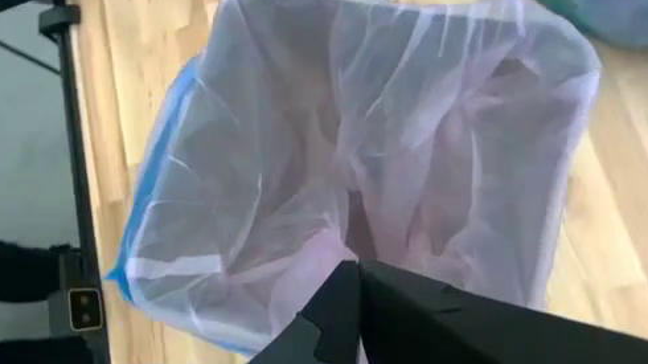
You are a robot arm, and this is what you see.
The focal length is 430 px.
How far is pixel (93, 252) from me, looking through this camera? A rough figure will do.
From where the picture was taken, pixel (93, 252) is about 483 millimetres away.
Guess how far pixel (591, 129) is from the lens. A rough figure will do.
Looking through the camera, pixel (591, 129) is about 426 millimetres away.
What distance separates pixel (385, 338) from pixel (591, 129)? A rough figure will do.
The Euclidean distance from pixel (385, 338) to pixel (591, 129) measures 447 millimetres.
